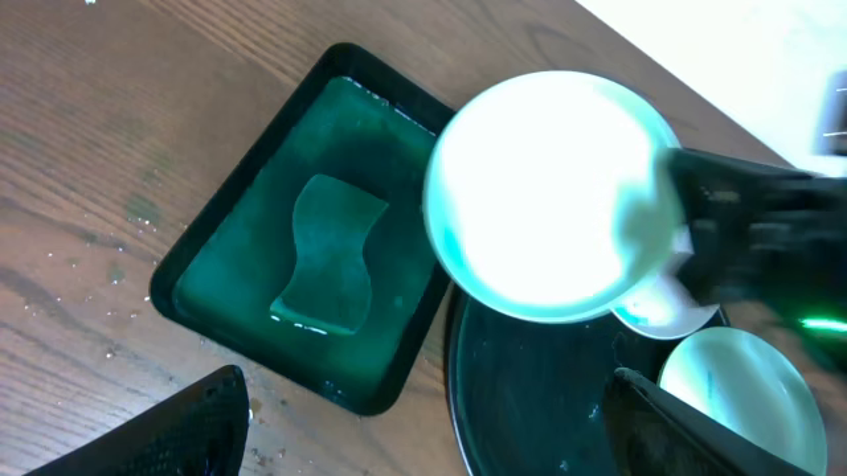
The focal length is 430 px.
- Is the separation between the black tray at (x=301, y=356) and the tool tip below 45 centimetres? Reply YES or NO.
- YES
- The green tray at (x=298, y=275) is on the left or the right of the end effector?
- left
